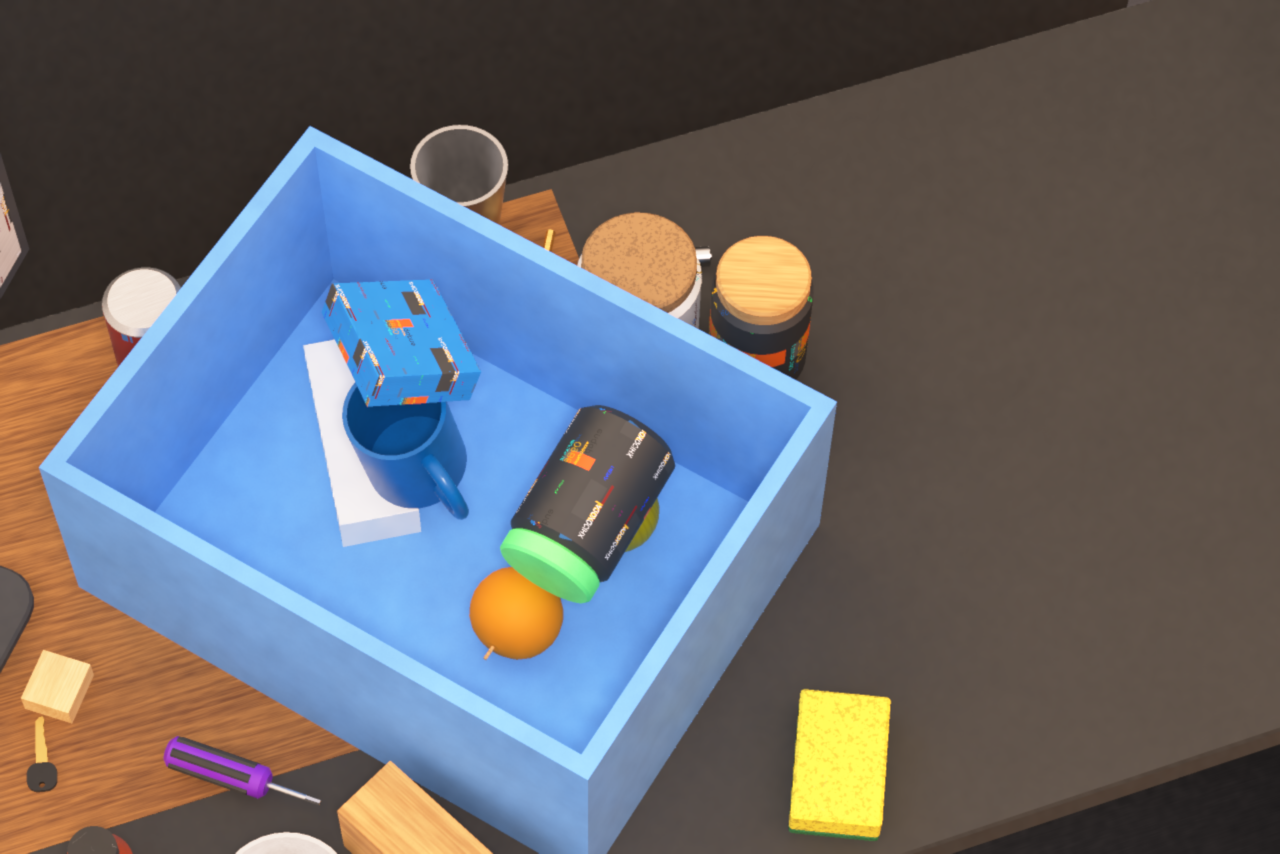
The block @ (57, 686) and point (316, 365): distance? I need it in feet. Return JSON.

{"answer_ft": 0.9}

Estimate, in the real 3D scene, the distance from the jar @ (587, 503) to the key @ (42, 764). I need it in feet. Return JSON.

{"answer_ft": 1.3}

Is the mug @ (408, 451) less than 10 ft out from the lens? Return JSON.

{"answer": true}

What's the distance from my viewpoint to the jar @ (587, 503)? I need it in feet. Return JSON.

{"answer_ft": 6.4}

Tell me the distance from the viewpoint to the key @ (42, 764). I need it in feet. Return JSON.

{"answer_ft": 6.6}

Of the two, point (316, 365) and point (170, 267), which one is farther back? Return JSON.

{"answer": "point (170, 267)"}

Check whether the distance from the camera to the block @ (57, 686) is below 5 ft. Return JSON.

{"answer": false}

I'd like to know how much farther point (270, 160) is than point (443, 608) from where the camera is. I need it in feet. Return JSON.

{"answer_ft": 1.8}

